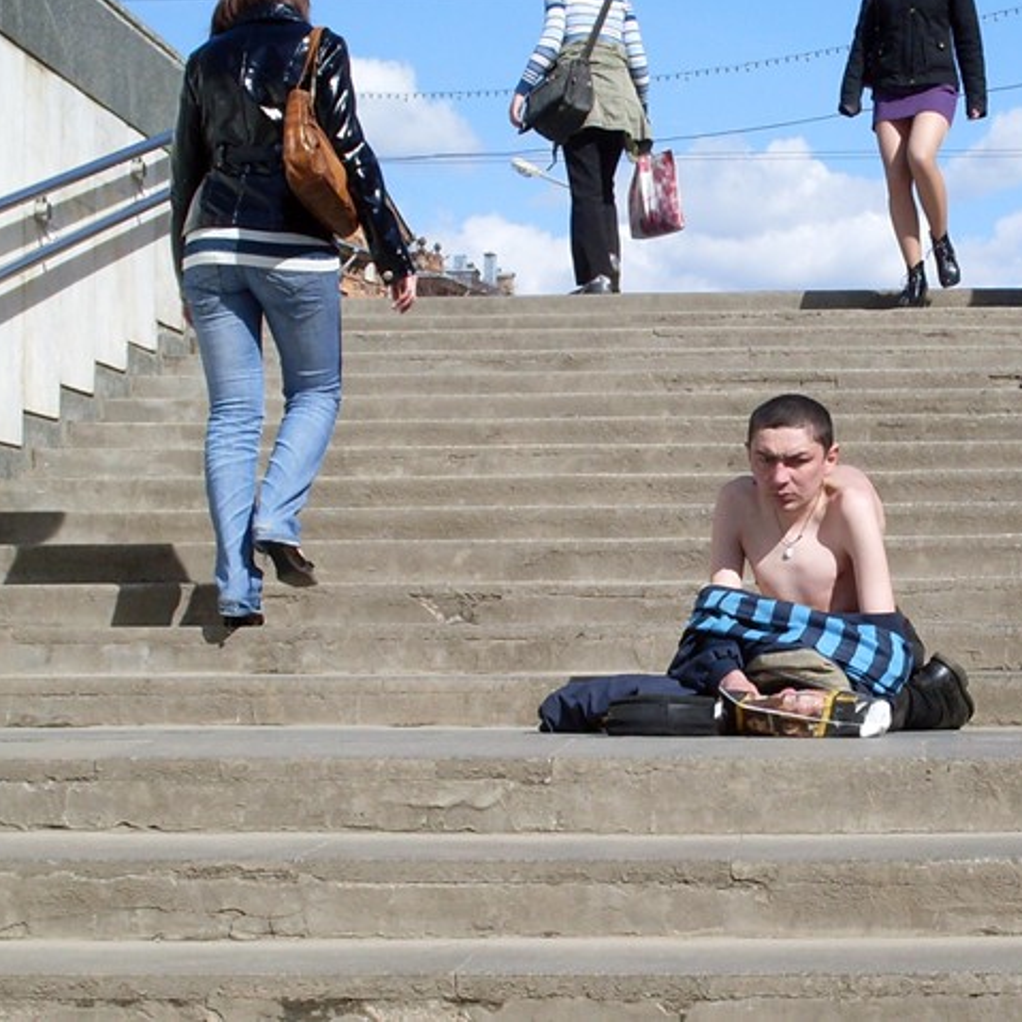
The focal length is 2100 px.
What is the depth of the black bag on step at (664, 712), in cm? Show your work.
Opposite edges: (604, 716), (723, 716)
Real size ≈ 28.7 cm
Size in the image = 723 − 604 = 119 px
Depth = focal length × real size / size in the image = 2100 × 28.7 / 119 = 506.5 cm
